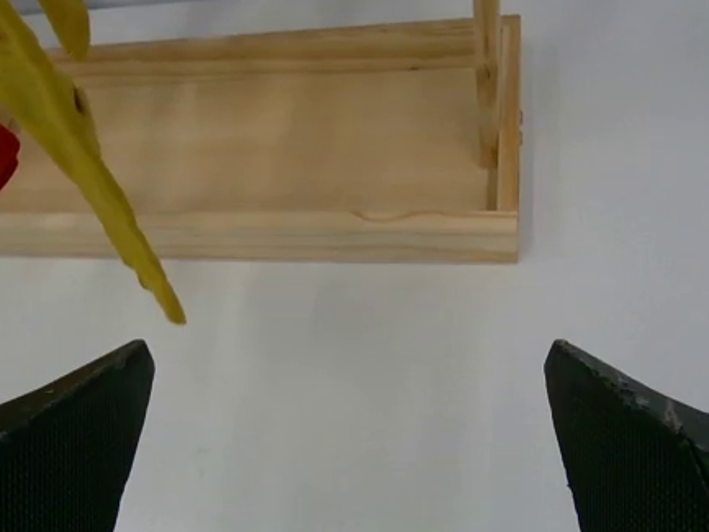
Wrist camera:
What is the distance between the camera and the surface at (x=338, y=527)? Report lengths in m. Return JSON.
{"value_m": 0.434}
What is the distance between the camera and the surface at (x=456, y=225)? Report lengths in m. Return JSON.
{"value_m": 0.484}
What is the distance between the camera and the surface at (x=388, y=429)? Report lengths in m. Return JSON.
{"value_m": 0.462}
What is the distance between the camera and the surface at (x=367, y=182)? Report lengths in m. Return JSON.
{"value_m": 0.577}
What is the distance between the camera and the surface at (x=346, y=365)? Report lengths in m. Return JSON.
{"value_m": 0.495}
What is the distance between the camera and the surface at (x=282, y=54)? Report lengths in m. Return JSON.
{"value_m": 0.648}
